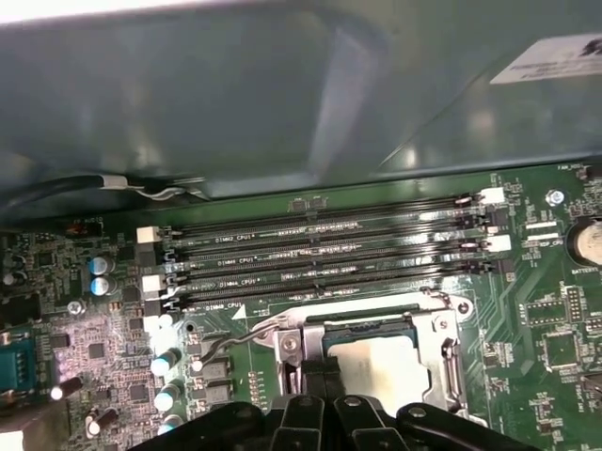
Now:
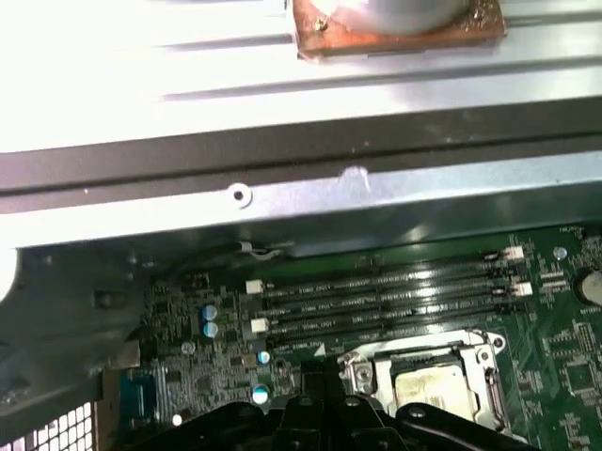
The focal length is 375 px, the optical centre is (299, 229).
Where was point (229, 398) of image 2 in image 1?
[129, 367]
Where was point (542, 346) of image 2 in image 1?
[518, 312]
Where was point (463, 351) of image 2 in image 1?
[416, 318]
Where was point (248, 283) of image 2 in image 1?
[140, 230]
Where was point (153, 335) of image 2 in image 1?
[35, 292]
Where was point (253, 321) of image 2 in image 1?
[145, 277]
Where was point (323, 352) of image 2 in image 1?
[243, 316]
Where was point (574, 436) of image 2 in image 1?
[544, 418]
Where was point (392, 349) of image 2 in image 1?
[329, 313]
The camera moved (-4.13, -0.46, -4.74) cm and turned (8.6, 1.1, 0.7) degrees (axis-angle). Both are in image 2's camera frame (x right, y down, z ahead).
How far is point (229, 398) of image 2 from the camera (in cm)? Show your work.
In image 1: (129, 367)
Lens distortion: small
With the camera's turn undone = (129, 367) rotated by (-8.6, -1.1, -0.7) degrees = (110, 439)
Shift in x = 110 - 229 = -119 px
Pixels from centre = 110 - 299 = -189 px
Depth = (focal length × move right - pixels from centre × move ahead) / shift = (375 × (-4.13) - (-189) × (-4.74)) / (-119) = (-1548.75 - 895.86) / (-119) = -2444.61 / (-119) = 20.5 cm
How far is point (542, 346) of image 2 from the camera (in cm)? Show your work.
In image 1: (518, 312)
Lens distortion: small
With the camera's turn undone = (518, 312) rotated by (-8.6, -1.1, -0.7) degrees = (519, 369)
Shift in x = 519 - 542 = -23 px
Pixels from centre = 519 - 299 = 220 px
Depth = (focal length × move right - pixels from centre × move ahead) / shift = (375 × (-4.13) - 220 × (-4.74)) / (-23) = (-1548.75 - (-1042.8)) / (-23) = -505.95 / (-23) = 22.0 cm
